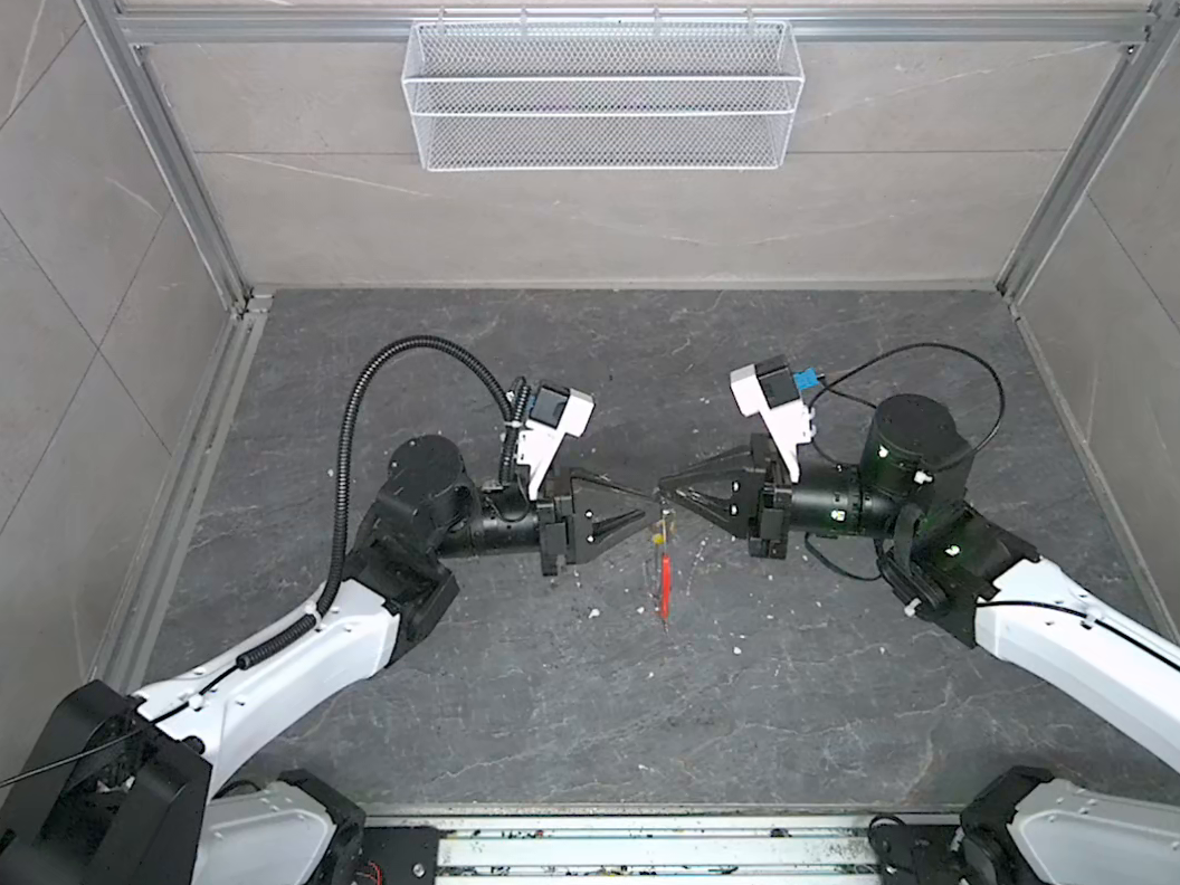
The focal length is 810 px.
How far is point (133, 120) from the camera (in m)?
0.998
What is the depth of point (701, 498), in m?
0.671
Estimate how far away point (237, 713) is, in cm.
46.8
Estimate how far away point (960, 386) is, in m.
1.123
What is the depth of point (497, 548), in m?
0.660
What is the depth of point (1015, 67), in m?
0.994
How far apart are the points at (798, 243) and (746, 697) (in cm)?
64.6
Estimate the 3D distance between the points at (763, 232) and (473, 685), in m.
0.728
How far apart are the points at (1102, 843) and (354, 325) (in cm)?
100.9
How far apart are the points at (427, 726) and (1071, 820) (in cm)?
57.4
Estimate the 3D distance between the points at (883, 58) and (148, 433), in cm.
103.4
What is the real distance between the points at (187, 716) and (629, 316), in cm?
83.8
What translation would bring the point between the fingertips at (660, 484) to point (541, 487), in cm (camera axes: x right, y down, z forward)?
-9.8, -0.1, -2.2
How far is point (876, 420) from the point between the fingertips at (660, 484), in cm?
18.2
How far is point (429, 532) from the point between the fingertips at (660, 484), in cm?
19.1
